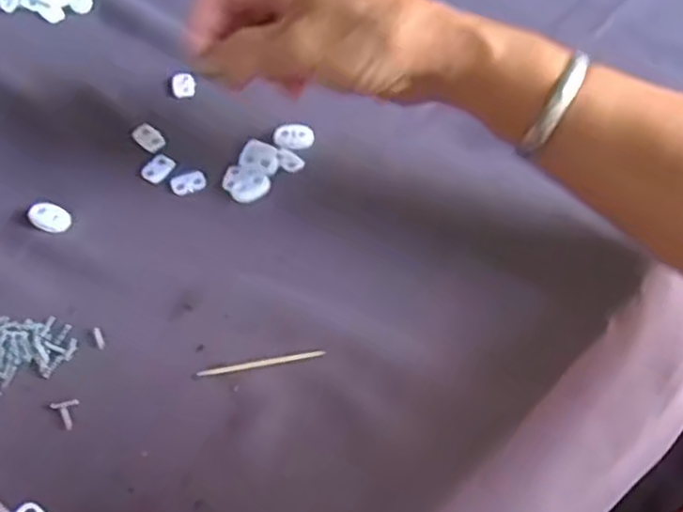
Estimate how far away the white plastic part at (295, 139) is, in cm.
44.0
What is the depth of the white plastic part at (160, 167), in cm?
43.1
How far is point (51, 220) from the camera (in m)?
0.407
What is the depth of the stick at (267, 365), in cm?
36.3
